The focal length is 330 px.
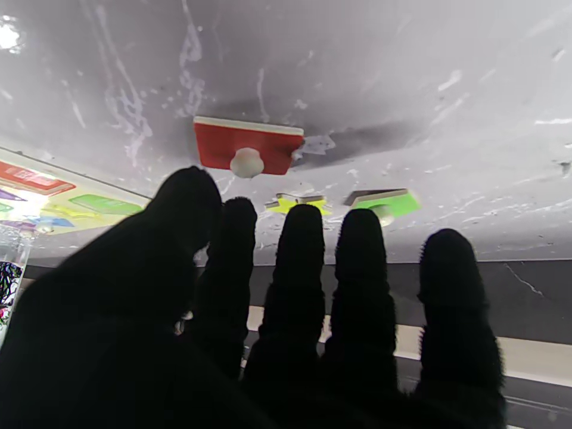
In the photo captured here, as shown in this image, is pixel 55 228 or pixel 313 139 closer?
pixel 313 139

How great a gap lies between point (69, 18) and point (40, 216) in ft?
0.826

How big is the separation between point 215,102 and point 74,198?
0.154 metres

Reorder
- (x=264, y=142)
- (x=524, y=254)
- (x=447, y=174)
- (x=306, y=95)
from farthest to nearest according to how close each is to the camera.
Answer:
(x=524, y=254)
(x=447, y=174)
(x=264, y=142)
(x=306, y=95)

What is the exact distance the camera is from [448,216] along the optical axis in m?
0.231

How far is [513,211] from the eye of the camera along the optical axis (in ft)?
0.713

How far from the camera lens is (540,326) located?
0.365 metres

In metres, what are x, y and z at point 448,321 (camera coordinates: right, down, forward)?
(0.053, 0.035, 0.113)

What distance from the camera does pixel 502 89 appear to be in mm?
104

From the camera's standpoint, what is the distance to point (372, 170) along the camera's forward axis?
0.162 metres

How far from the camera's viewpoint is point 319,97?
108 millimetres

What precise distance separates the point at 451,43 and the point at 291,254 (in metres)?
0.081

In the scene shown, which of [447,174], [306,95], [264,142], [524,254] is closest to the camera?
[306,95]

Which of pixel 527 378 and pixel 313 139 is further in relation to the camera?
pixel 527 378

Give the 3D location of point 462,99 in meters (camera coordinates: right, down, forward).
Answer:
(0.055, -0.037, 0.109)

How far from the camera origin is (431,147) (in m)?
0.139

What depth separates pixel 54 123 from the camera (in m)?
0.125

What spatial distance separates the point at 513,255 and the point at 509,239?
83 mm

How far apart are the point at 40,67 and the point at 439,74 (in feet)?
0.397

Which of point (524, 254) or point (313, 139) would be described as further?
point (524, 254)

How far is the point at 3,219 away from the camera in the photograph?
28.1 cm

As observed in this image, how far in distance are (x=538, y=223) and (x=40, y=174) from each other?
0.321m

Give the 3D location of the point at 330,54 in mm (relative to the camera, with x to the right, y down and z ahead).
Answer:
(12, -44, 90)
